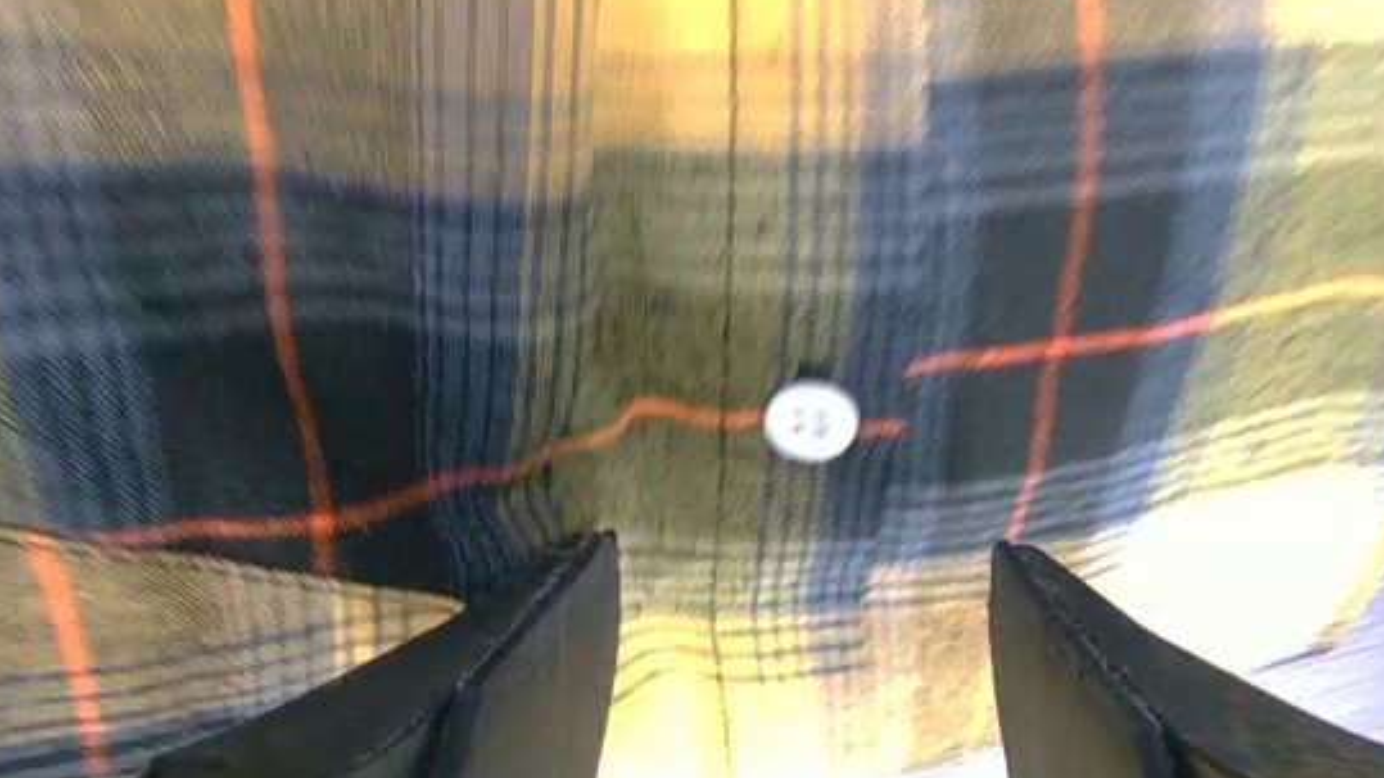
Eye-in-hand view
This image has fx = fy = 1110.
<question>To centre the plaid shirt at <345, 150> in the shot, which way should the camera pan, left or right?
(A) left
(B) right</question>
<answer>(A) left</answer>
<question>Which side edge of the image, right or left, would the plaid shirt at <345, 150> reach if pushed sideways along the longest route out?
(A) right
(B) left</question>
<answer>(A) right</answer>
